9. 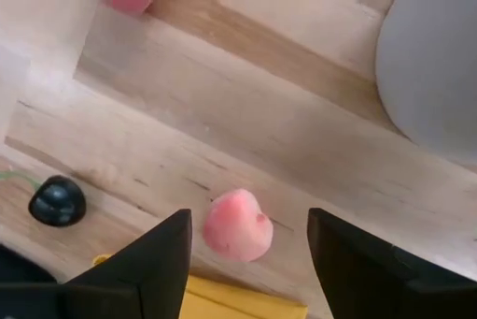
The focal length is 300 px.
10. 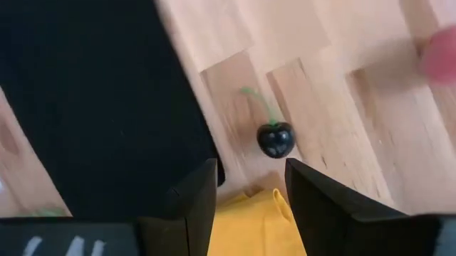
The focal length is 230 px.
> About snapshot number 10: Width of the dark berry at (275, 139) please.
24 mm.
